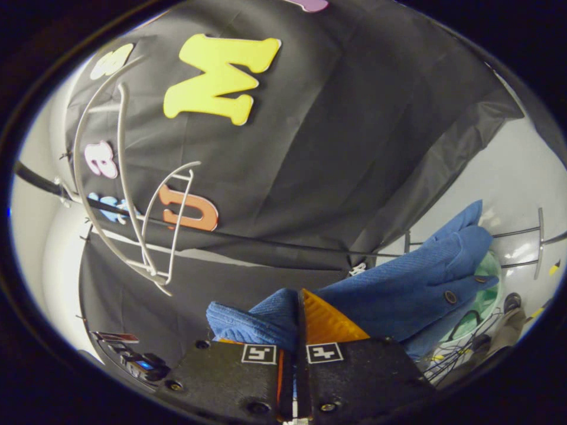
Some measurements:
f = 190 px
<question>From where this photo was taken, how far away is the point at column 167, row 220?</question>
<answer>75.2 cm.</answer>
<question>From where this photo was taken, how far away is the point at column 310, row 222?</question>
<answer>91.6 cm.</answer>
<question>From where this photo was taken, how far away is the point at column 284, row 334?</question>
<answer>8.5 cm.</answer>
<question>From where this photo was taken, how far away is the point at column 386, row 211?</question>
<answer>100.0 cm.</answer>
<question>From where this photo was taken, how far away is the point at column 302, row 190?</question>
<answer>74.8 cm.</answer>
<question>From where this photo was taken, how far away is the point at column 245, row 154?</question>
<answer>58.8 cm.</answer>
